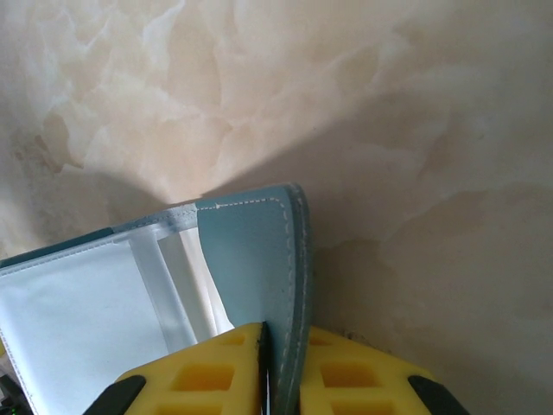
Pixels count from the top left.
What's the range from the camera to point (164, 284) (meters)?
0.12 meters, roughly.
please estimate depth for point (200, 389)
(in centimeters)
Somewhere near 7 centimeters.
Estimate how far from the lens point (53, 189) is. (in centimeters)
18 centimeters or so.
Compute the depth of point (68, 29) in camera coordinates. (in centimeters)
Point (68, 29) sits about 13 centimeters away.
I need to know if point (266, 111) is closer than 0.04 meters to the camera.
no
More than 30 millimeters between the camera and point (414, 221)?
yes
